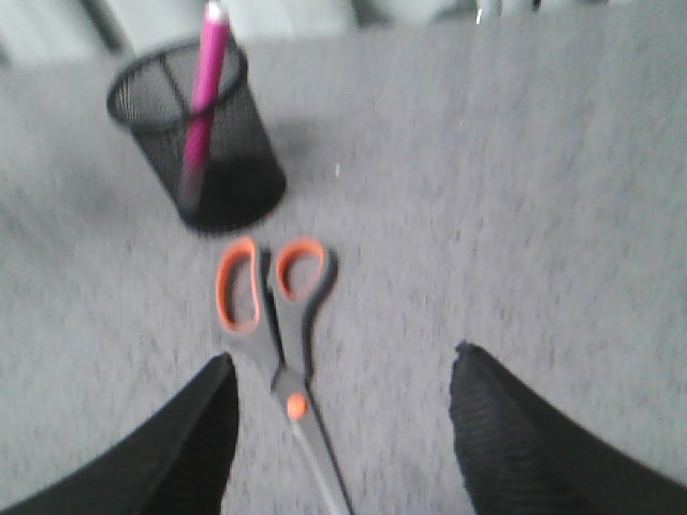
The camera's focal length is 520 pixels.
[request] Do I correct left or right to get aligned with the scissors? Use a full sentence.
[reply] From the hand's current position, the scissors are to the left.
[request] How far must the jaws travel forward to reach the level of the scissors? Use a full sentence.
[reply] The forward offset of the scissors from the gripper's fingertips along the tool axis is 159 mm.
